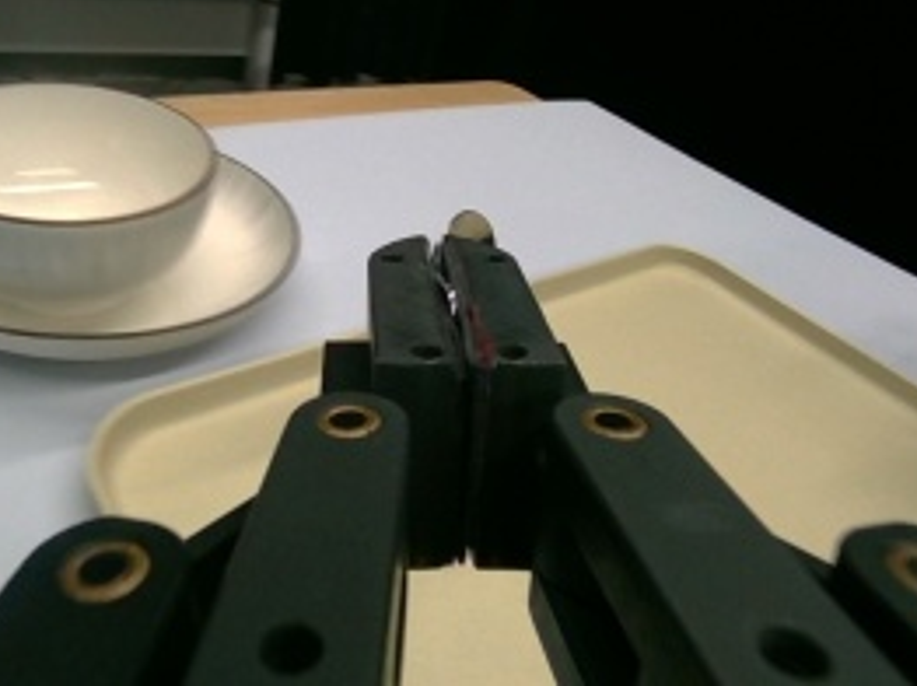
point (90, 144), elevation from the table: 0.05 m
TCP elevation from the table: 0.15 m
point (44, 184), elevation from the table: 0.04 m
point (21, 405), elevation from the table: 0.00 m
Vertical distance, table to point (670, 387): 0.00 m
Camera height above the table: 0.21 m
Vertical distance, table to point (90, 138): 0.06 m
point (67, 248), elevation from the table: 0.06 m
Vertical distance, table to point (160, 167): 0.06 m
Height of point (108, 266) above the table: 0.05 m
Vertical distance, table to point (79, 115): 0.06 m
